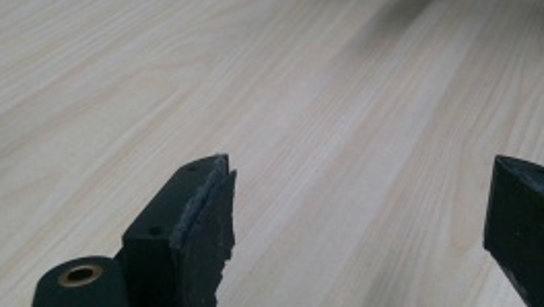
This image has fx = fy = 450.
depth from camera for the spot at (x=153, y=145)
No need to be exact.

220mm.

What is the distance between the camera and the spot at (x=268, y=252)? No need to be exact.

180mm.

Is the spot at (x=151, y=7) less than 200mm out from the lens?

No.

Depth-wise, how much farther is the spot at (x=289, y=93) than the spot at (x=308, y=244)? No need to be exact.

58mm.

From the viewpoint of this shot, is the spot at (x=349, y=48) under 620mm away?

Yes.

